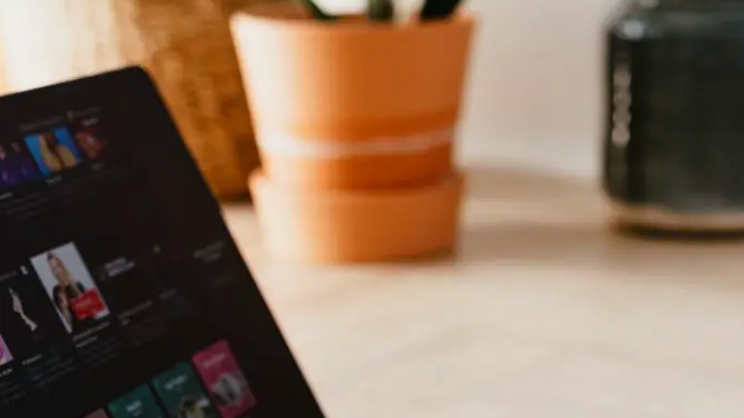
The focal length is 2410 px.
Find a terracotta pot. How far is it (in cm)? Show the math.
Location: (351, 95)
Endpoints: (245, 79), (457, 110)
Span in the image = √((457 - 245)² + (110 - 79)²) = 214 px
Real span ≈ 15.8 cm
Depth = focal length × real span / span in the image = 2410 × 15.8 / 214 = 177.9 cm
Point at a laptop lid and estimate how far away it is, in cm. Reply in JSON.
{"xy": [24, 365], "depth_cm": 102.2}
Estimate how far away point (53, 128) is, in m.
1.092
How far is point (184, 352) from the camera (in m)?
1.114
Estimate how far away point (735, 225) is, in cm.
178.9
